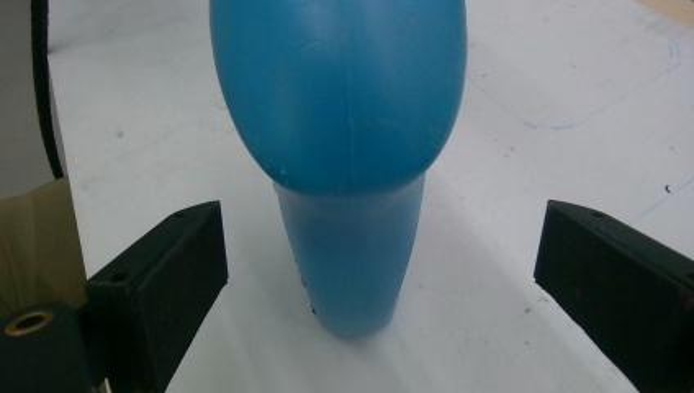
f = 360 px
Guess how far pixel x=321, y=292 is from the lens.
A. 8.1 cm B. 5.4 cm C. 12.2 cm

C

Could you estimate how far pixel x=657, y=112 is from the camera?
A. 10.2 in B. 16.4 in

A

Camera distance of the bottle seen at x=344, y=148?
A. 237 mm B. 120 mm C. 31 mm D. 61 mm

D

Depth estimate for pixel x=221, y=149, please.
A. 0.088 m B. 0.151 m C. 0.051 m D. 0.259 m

D

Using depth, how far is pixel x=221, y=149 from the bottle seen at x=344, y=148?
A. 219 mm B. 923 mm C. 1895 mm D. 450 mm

A

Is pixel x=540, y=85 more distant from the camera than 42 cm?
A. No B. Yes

A

